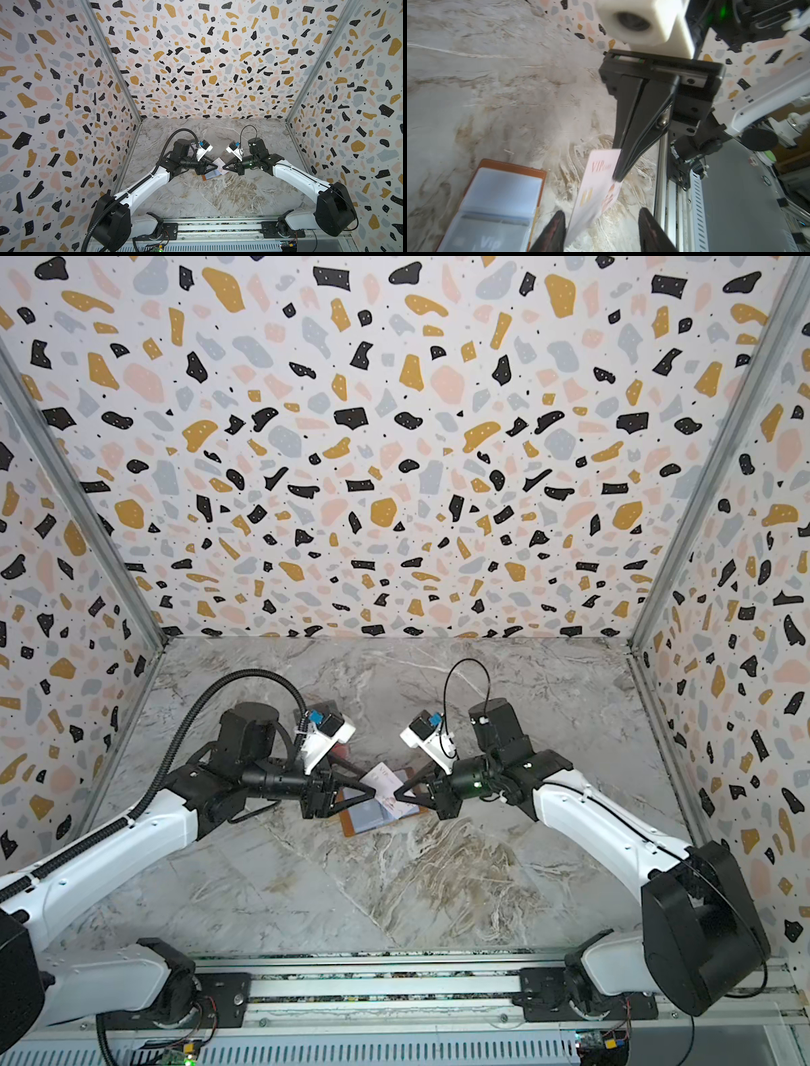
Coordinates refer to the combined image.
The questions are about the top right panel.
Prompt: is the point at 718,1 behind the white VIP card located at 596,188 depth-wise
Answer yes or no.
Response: yes

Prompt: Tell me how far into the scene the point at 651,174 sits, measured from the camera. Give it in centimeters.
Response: 40.2cm

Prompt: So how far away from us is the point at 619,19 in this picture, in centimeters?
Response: 8.3cm

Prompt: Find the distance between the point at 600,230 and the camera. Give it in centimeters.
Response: 27.9cm

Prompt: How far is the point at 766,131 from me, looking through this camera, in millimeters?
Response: 677mm

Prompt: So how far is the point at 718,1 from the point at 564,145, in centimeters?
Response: 30.6cm

